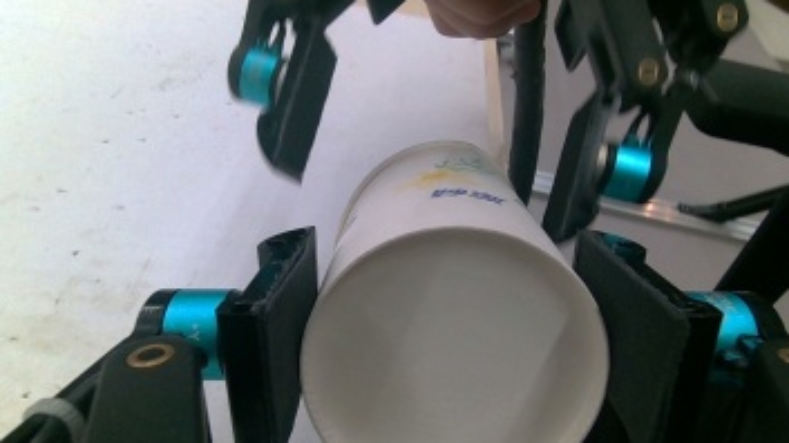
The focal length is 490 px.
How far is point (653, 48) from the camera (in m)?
0.117
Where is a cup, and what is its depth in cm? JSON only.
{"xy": [457, 359], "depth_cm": 8.4}
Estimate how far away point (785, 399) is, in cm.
5.9
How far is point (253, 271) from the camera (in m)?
0.231
